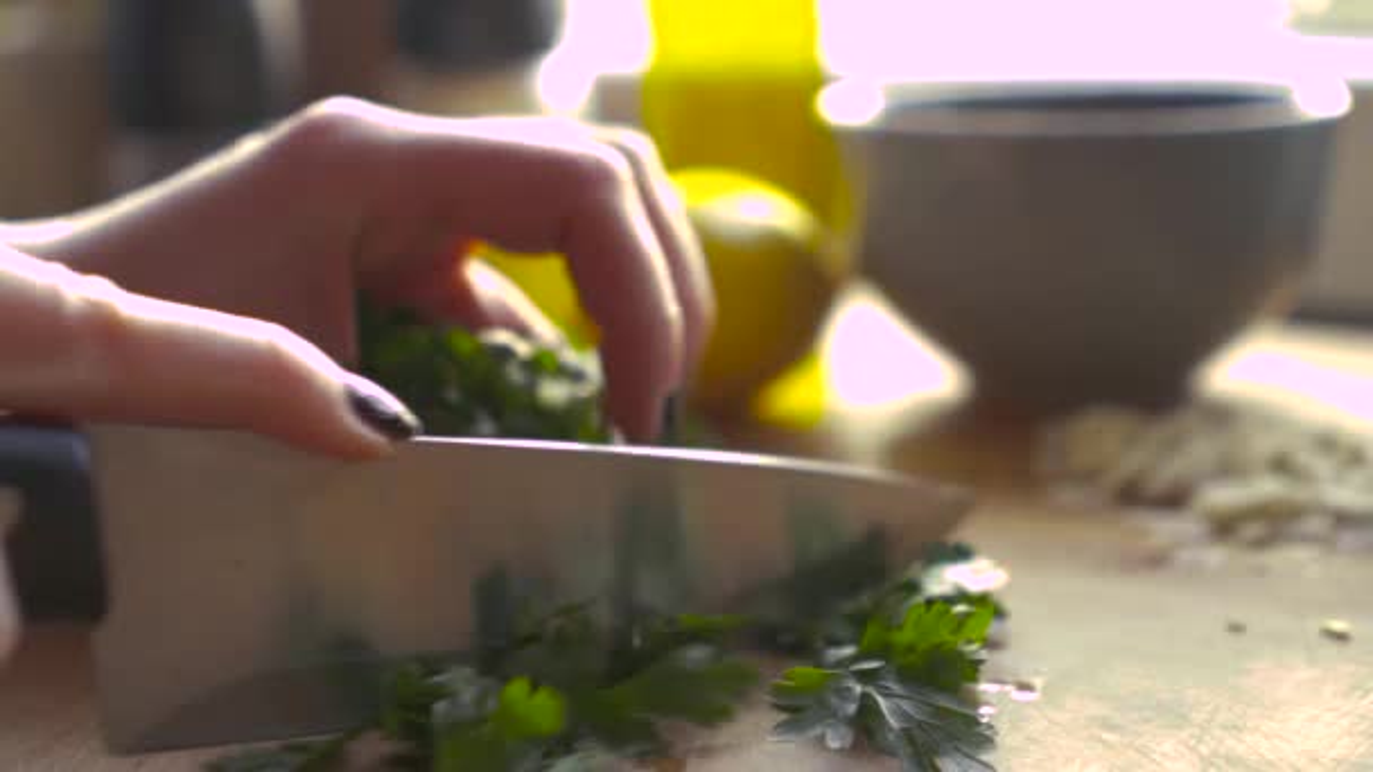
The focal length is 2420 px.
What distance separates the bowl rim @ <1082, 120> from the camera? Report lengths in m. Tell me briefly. The bowl rim @ <1082, 120> lies at roughly 0.691 m from the camera.
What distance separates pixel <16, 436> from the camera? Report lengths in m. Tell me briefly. Pixel <16, 436> lies at roughly 0.526 m from the camera.
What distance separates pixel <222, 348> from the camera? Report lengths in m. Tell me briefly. Pixel <222, 348> lies at roughly 0.480 m from the camera.
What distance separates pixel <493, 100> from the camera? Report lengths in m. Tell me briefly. Pixel <493, 100> lies at roughly 0.930 m from the camera.
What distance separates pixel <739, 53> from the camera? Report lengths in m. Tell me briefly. Pixel <739, 53> lies at roughly 0.790 m from the camera.
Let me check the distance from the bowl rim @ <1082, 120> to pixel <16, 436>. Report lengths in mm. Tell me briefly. Straight-line distance, the bowl rim @ <1082, 120> to pixel <16, 436>: 319 mm.
